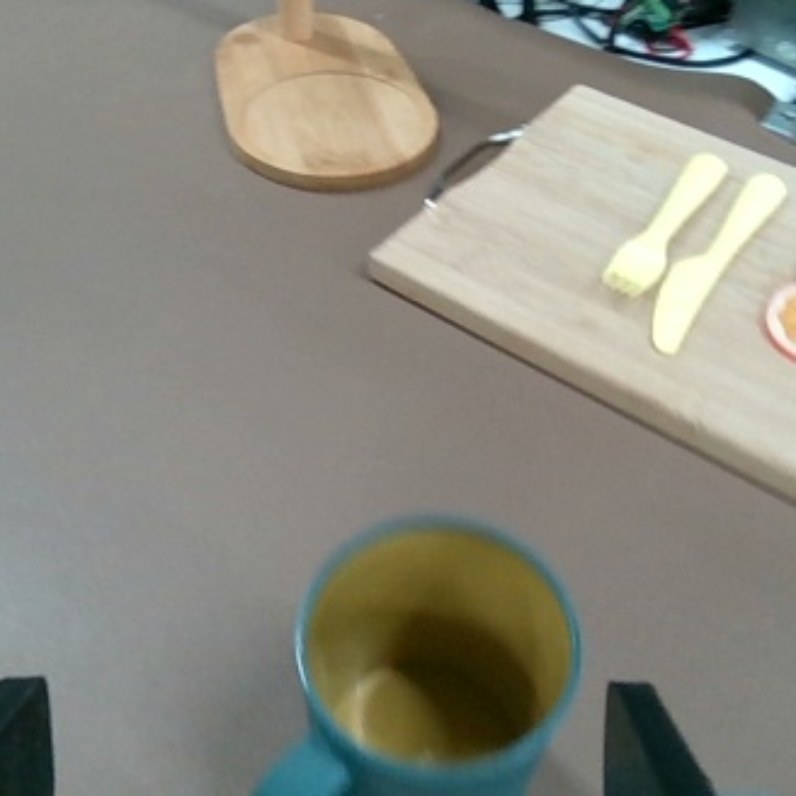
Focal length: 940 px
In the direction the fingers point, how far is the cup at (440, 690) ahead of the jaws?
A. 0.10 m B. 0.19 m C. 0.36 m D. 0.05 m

B. 0.19 m

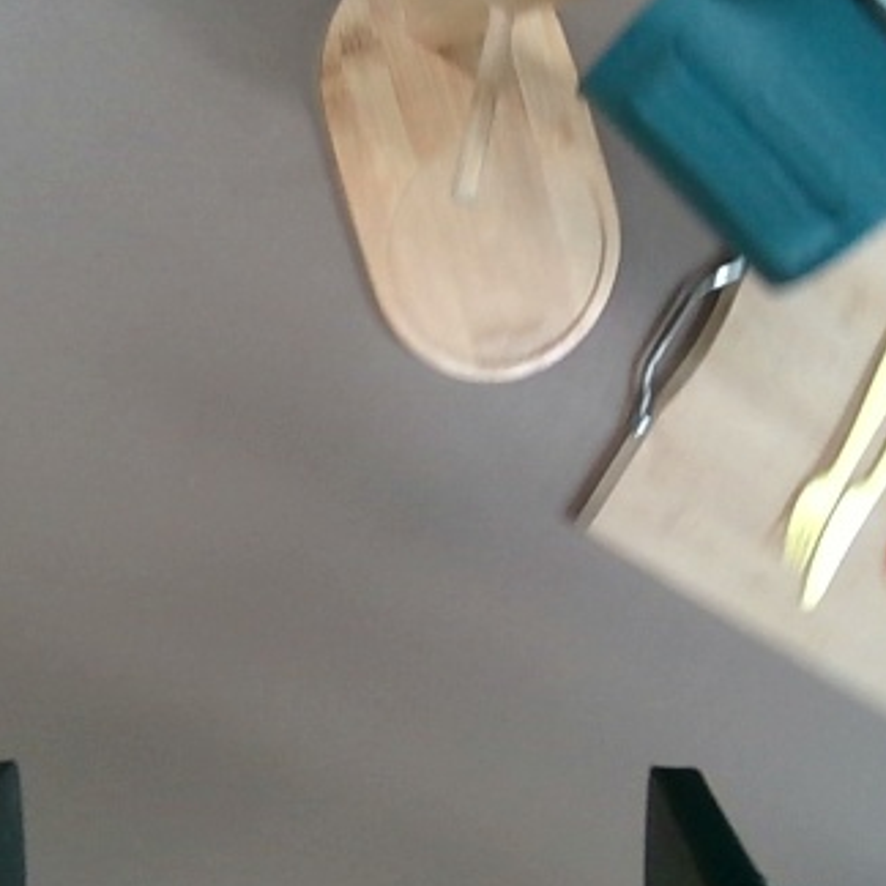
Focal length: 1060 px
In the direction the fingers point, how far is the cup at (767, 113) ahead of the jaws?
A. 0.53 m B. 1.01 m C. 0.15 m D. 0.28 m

C. 0.15 m

